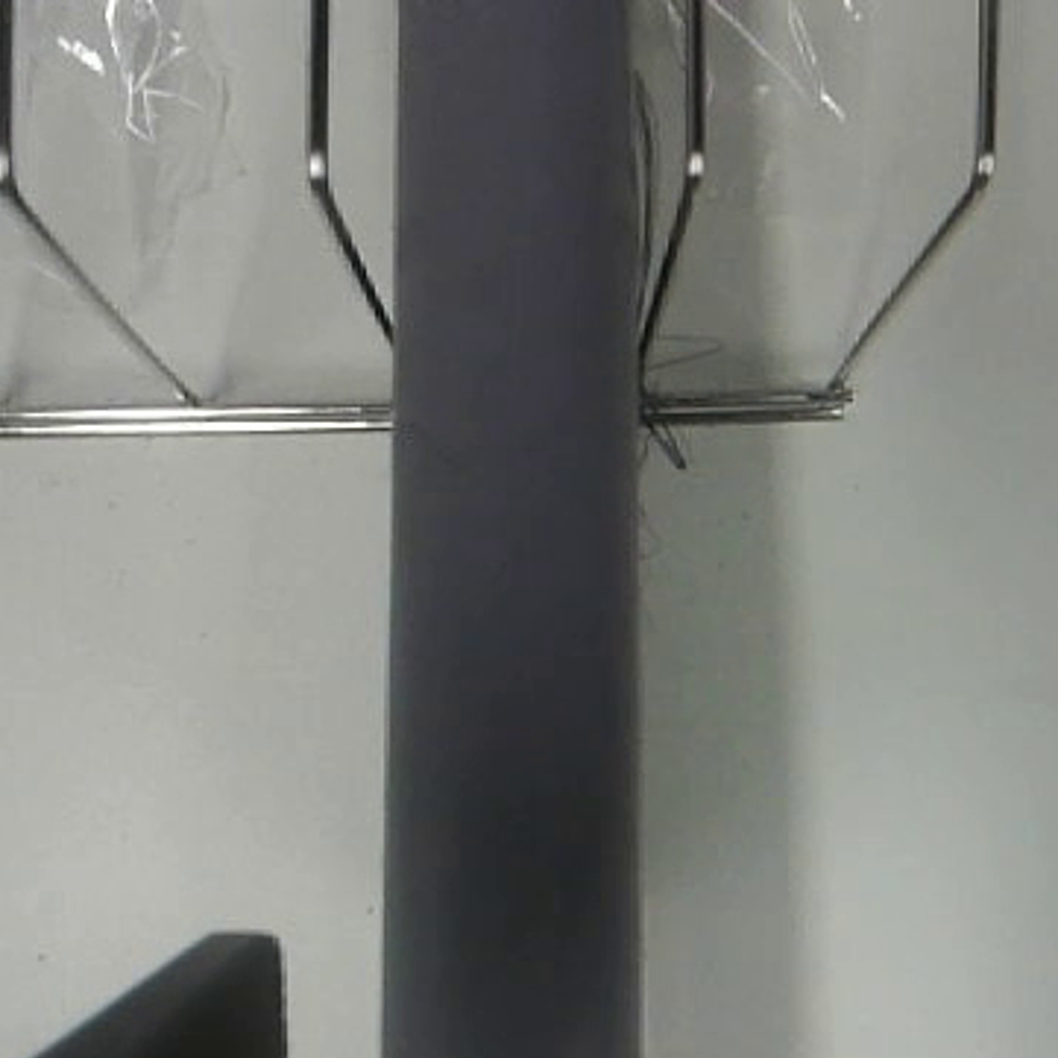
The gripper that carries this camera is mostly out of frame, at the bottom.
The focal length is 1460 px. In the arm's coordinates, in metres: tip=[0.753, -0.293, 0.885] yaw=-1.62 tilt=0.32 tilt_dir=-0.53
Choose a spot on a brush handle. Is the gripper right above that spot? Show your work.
Brush handle: at (511, 766)
Where the gripper would land: (600, 759)
Gap right in the image ~ -0.018 m
Gap up in the image ~ 0.017 m
Image right, in the arm's axes = (cos(yaw), sin(yaw)) = (cos(-1.62), sin(-1.62)) = (-0.049, -0.999)
Image up, in the arm's axes = (-sin(yaw), cos(yaw)) = (0.999, -0.049)
Move = gap right * image right + gap up * image up = -0.018 * (-0.049, -0.999) + 0.017 * (0.999, -0.049) = (0.018, 0.017) m
Goal = tip + move = (0.753, -0.293) + (0.018, 0.017) = (0.771, -0.276) m
Length of the move = sqrt(0.018**2 + 0.017**2) = 0.025 m
Lined up (within 0.02 m)? 0.025 >= 0.02, so no
